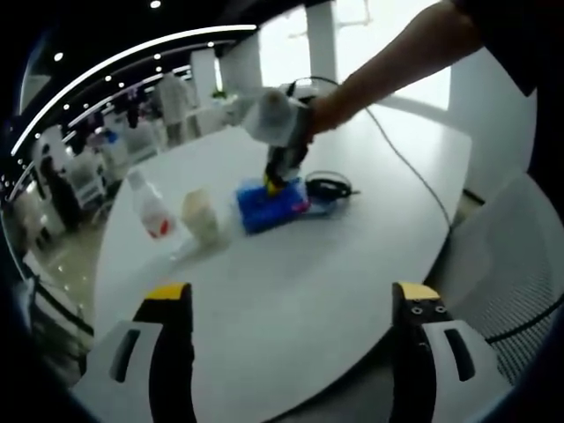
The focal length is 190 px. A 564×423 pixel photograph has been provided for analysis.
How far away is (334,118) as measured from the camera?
233 mm

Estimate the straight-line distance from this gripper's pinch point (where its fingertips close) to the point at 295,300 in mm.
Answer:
125

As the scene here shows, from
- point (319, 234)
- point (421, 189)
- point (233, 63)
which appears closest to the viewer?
point (319, 234)

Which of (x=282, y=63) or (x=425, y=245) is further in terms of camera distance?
(x=282, y=63)

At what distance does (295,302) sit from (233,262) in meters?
0.121

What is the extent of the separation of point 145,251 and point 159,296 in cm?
32.4

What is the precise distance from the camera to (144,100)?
1.805 metres

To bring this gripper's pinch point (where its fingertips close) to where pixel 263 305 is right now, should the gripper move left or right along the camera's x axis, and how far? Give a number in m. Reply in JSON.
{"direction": "left", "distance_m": 0.031}

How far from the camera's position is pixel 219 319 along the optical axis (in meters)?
0.205

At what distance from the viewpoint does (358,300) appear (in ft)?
0.705

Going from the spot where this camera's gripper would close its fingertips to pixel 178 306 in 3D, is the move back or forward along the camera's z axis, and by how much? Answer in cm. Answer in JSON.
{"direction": "back", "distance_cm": 5.1}

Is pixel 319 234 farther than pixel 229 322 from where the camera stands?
Yes

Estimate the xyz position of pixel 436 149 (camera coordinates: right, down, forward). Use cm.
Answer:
(69.0, -27.3, 64.4)

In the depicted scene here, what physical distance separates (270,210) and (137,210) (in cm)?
22.9

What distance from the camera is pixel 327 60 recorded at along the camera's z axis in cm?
227.4

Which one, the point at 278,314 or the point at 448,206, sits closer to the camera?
the point at 278,314

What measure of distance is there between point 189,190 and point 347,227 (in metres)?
0.427

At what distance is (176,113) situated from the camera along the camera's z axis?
1.973 metres

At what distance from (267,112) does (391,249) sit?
10.99 inches

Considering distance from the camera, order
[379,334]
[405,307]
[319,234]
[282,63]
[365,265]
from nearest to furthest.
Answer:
[405,307] → [379,334] → [365,265] → [319,234] → [282,63]

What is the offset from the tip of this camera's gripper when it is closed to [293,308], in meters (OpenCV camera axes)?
(0.007, 0.080, 0.093)

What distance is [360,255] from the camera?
27.4cm

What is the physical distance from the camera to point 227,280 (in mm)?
256

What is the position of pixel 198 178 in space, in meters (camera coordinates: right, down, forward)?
(-0.284, -0.091, 0.534)

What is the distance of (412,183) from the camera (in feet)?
1.389

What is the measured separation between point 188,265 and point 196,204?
4.19 inches

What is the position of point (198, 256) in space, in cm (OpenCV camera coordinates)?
(-16.0, 8.5, 29.5)
